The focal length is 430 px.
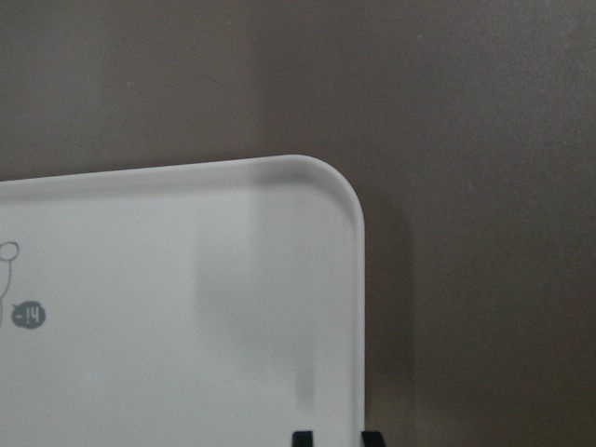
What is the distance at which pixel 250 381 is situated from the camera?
19.8cm

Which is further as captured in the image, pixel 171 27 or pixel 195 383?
pixel 171 27

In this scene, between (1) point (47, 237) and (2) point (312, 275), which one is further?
(1) point (47, 237)

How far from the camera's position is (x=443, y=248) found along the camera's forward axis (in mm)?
179

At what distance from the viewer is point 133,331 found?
224 millimetres

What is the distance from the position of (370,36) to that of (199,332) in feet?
0.542

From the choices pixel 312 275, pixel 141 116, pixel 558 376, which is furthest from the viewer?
pixel 141 116

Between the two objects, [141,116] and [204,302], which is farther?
[141,116]

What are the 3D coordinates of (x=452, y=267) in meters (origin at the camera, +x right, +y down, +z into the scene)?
(0.063, 0.019, 0.176)

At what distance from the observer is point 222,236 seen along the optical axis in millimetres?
216

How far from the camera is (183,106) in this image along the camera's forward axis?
0.783 feet

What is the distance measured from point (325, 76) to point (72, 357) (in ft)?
0.654

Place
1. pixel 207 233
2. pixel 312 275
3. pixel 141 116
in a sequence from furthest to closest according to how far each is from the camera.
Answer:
pixel 141 116 → pixel 207 233 → pixel 312 275

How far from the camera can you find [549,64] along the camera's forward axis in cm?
17.6

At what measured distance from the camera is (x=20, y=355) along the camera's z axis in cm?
24.3

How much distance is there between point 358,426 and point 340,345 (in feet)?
0.107

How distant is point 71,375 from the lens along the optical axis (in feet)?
0.757

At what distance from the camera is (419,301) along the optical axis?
0.179 m

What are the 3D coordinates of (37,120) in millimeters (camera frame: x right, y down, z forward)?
(-170, -66, 279)

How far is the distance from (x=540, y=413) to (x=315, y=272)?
0.334 ft

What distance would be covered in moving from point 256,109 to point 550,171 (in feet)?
0.451

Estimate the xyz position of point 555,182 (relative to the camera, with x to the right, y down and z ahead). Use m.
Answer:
(0.100, -0.016, 0.168)

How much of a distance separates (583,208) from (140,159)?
0.707 feet
